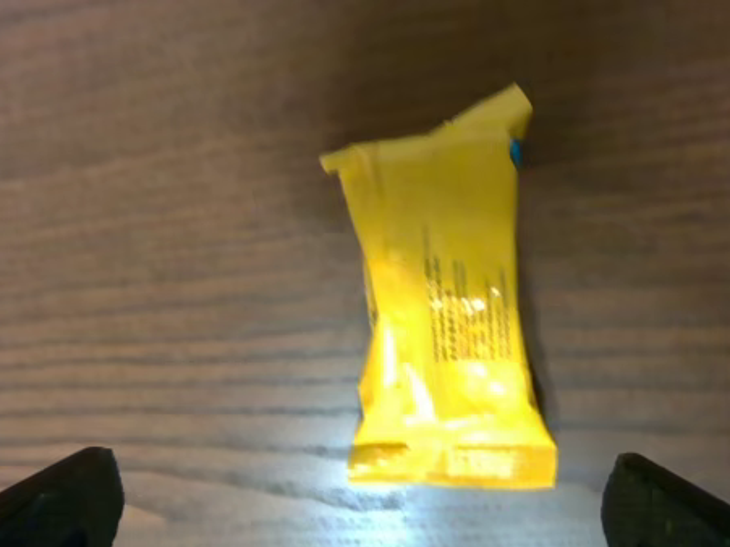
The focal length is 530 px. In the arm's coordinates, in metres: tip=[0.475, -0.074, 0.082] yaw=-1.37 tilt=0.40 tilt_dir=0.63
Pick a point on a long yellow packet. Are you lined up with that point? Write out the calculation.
Long yellow packet: at (454, 431)
Going straight down, the gripper lands at: (391, 385)
Gap right in the image ≈ 0.019 m
Gap up in the image ≈ -0.014 m
Image right, in the arm's axes = (cos(yaw), sin(yaw)) = (cos(-1.37), sin(-1.37)) = (0.199, -0.980)
Image up, in the arm's axes = (-sin(yaw), cos(yaw)) = (0.980, 0.199)
Move = gap right × image right + gap up × image up = 0.019 × (0.199, -0.980) + (-0.014) × (0.980, 0.199) = (-0.010, -0.021) m
Target = tip + move = (0.475, -0.074) + (-0.010, -0.021) = (0.465, -0.095) m
Length of the move = √((-0.010)² + (-0.021)²) = 0.023 m
Lined up (within 0.02 m)? 0.023 ≥ 0.02, so no
